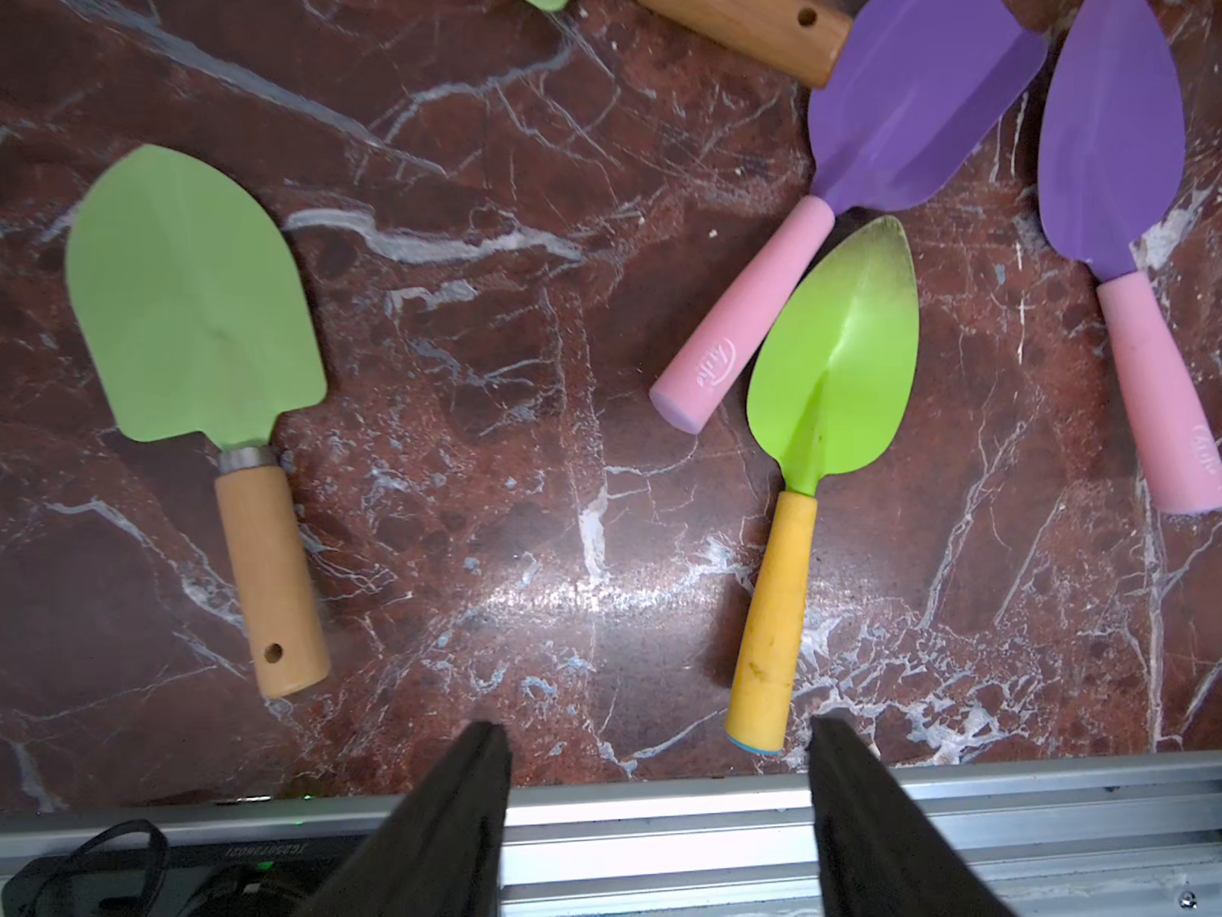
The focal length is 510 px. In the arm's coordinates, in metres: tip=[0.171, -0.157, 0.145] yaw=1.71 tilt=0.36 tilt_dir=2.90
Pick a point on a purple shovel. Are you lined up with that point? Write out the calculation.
Purple shovel: at (1113, 147)
Where the gripper would land: (612, 532)
Gap right in the picture ~ 0.225 m
Gap up in the picture ~ 0.158 m
Picture right, in the arm's axes = (cos(yaw), sin(yaw)) = (cos(1.71), sin(1.71)) = (-0.139, 0.990)
Picture up, in the arm's axes = (-sin(yaw), cos(yaw)) = (-0.990, -0.139)
Move = gap right * picture right + gap up * picture up = 0.225 * (-0.139, 0.990) + 0.158 * (-0.990, -0.139) = (-0.188, 0.201) m
Target = tip + move = (0.171, -0.157) + (-0.188, 0.201) = (-0.017, 0.044) m
Distance to move = sqrt((-0.188)**2 + 0.201**2) = 0.275 m
Lined up (within 0.02 m)? 0.275 >= 0.02, so no
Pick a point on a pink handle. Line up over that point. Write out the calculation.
Pink handle: at (696, 380)
Where the gripper would land: (612, 532)
Gap right in the picture ~ 0.031 m
Gap up in the picture ~ 0.063 m
Picture right, in the arm's axes = (cos(yaw), sin(yaw)) = (cos(1.71), sin(1.71)) = (-0.139, 0.990)
Picture up, in the arm's axes = (-sin(yaw), cos(yaw)) = (-0.990, -0.139)
Move = gap right * picture right + gap up * picture up = 0.031 * (-0.139, 0.990) + 0.063 * (-0.990, -0.139) = (-0.067, 0.022) m
Target = tip + move = (0.171, -0.157) + (-0.067, 0.022) = (0.104, -0.135) m
Distance to move = sqrt((-0.067)**2 + 0.022**2) = 0.071 m
Lined up before the move (within 0.02 m)? 0.071 >= 0.02, so no
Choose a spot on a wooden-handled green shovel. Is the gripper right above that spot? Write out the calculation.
Wooden-handled green shovel: at (187, 297)
Where the gripper would land: (612, 532)
Gap right in the picture ~ -0.161 m
Gap up in the picture ~ 0.093 m
Picture right, in the arm's axes = (cos(yaw), sin(yaw)) = (cos(1.71), sin(1.71)) = (-0.139, 0.990)
Picture up, in the arm's axes = (-sin(yaw), cos(yaw)) = (-0.990, -0.139)
Move = gap right * picture right + gap up * picture up = -0.161 * (-0.139, 0.990) + 0.093 * (-0.990, -0.139) = (-0.070, -0.172) m
Target = tip + move = (0.171, -0.157) + (-0.070, -0.172) = (0.101, -0.329) m
Distance to move = sqrt((-0.070)**2 + (-0.172)**2) = 0.186 m
Lined up (within 0.02 m)? 0.186 >= 0.02, so no
